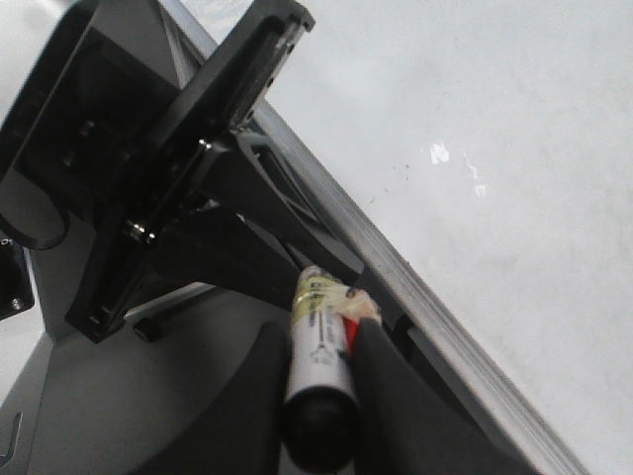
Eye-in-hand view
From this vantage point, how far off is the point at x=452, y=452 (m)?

0.064 metres

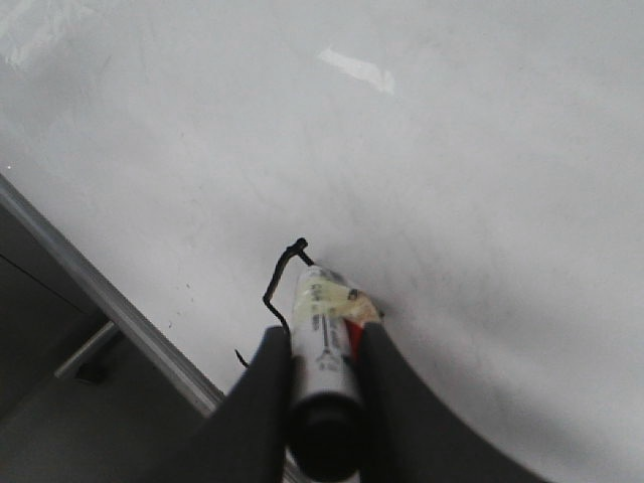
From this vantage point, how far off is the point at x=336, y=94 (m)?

0.194 metres

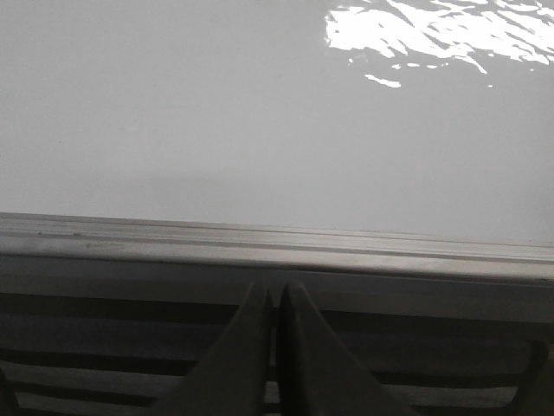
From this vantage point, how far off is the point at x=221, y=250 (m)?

0.210 metres

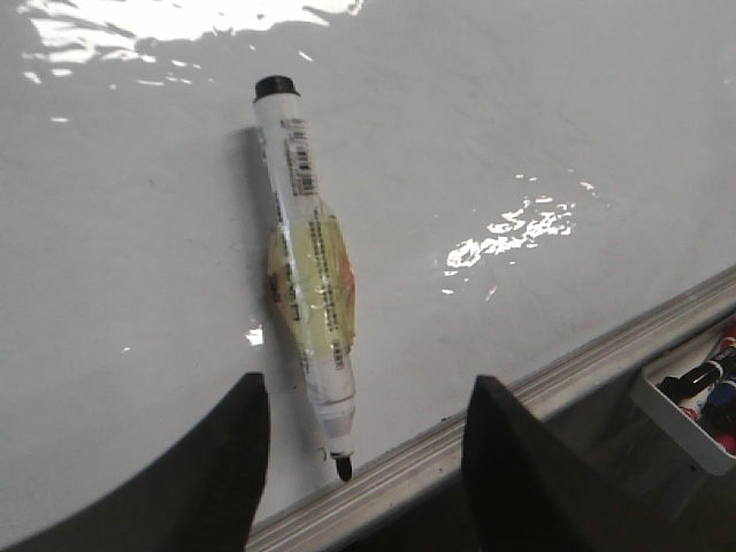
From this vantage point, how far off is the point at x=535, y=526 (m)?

0.077 metres

